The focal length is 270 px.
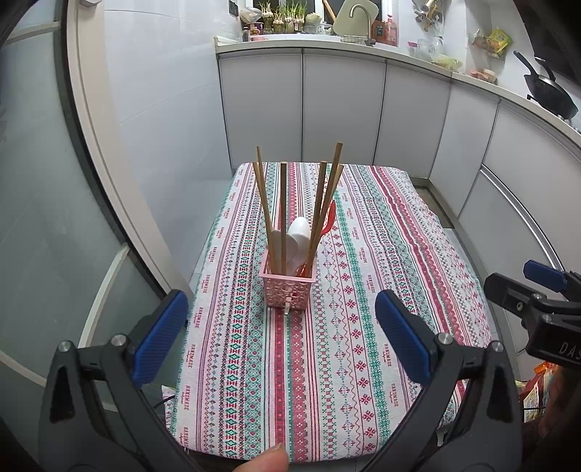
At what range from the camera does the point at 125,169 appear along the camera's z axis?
308 millimetres

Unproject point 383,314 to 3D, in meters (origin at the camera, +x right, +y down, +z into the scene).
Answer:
(0.043, 0.035, 0.092)

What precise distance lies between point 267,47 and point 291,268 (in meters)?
0.959

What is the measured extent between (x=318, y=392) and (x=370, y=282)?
0.224 m

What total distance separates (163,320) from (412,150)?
1.376m

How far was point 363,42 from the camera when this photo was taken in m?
1.032

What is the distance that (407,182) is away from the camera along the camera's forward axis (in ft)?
2.310

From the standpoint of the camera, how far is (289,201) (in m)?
0.611

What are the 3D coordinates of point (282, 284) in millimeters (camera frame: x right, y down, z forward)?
(0, 72, 339)

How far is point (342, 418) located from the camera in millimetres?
245

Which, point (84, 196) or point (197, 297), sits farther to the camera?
point (197, 297)

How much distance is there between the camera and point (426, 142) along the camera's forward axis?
1.078m

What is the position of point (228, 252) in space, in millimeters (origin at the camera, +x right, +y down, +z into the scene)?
(-110, 36, 475)

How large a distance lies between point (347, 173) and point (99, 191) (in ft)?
2.198

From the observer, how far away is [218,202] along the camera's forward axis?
106.3 centimetres

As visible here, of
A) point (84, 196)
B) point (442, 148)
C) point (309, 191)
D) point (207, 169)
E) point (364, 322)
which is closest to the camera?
point (84, 196)

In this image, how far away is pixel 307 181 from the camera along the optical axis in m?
0.684

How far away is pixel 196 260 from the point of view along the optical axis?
0.880 m

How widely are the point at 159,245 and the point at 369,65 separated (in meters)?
1.095

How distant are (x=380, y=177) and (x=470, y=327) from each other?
536mm

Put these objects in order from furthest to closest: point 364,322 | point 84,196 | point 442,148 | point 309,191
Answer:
1. point 442,148
2. point 309,191
3. point 364,322
4. point 84,196

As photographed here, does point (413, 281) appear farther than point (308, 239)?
Yes

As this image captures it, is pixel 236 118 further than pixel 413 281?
Yes
